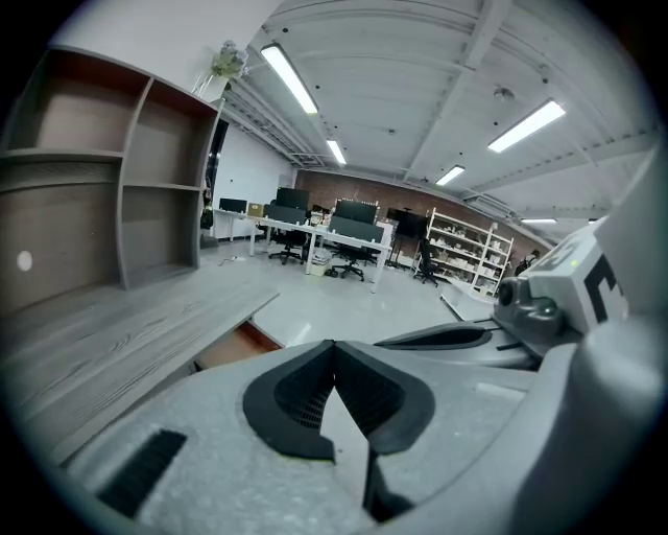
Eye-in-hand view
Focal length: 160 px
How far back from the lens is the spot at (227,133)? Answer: approx. 238 cm
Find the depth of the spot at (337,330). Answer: approx. 141 cm
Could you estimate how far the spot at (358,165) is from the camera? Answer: approx. 447 cm
